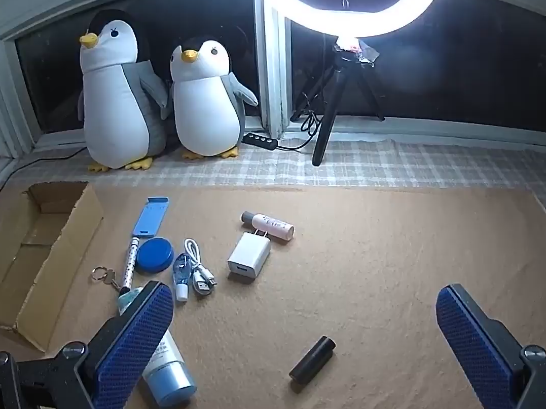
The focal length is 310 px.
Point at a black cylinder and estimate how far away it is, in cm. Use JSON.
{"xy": [320, 353], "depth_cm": 26.1}
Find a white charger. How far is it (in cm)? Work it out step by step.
Location: (252, 250)
Opposite edges: (239, 274), (259, 235)
Size in pixels = √((259 − 239)² + (274 − 235)²) = 44 px
Physical size ≈ 5.1 cm
Distance from the camera = focal length × physical size / size in pixels = 310 × 5.1 / 44 = 35.9 cm
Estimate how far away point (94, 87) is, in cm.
43.3
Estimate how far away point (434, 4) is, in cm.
46.2
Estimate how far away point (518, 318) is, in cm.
28.3
